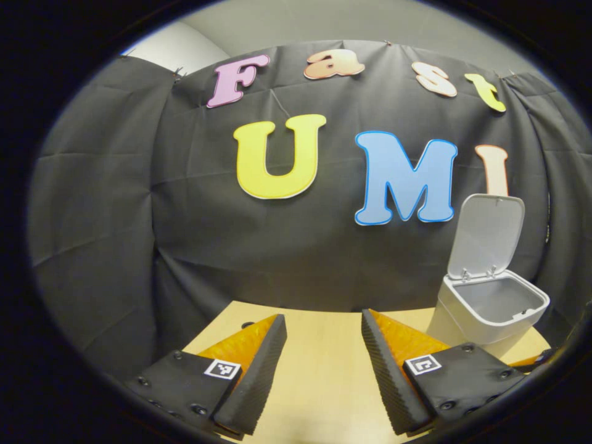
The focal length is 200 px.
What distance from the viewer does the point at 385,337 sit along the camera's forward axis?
0.095m

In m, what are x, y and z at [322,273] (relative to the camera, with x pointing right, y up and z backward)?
(0.089, -0.199, -0.644)

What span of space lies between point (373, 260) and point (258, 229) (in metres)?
0.410

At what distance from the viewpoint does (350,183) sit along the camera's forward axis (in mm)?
588

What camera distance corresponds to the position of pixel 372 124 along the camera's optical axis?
0.548 metres

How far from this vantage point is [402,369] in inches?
2.35

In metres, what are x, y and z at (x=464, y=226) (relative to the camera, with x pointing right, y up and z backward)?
(0.331, -0.007, -0.286)

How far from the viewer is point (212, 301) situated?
2.600 feet

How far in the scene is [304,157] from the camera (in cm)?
60.8

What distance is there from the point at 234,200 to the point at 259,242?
7.75 inches

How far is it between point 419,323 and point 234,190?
865mm

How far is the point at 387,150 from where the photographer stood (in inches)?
21.28

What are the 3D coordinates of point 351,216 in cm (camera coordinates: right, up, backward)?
(17.4, 1.9, -59.8)

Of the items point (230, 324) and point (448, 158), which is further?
point (230, 324)

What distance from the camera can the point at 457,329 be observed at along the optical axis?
0.196 meters

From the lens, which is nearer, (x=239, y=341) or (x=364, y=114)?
(x=239, y=341)

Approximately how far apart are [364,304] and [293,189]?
52.1 centimetres

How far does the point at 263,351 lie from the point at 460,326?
322 millimetres

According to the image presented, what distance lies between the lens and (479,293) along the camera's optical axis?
281mm

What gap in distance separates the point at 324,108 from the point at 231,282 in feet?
2.716

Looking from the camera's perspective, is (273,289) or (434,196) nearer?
(434,196)
